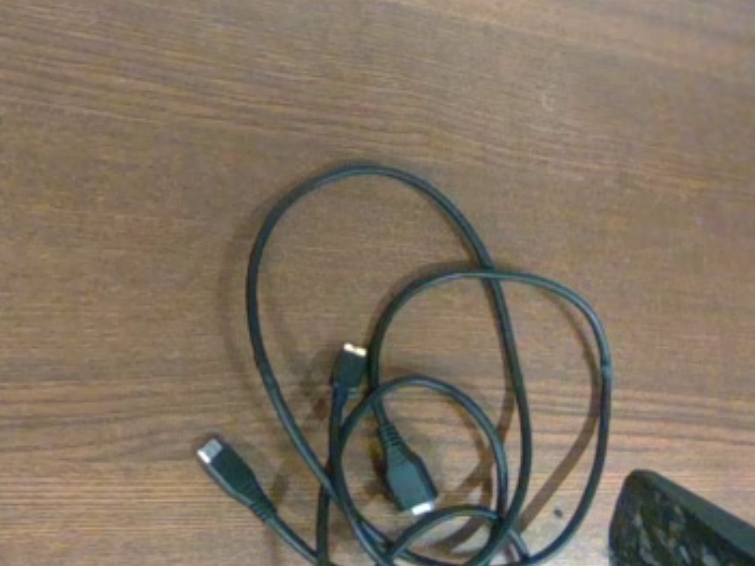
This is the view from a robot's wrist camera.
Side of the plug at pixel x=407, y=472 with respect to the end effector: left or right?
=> Right.
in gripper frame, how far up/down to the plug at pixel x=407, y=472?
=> 17.8 cm down.
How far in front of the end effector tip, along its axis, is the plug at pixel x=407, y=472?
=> 19.4 cm.
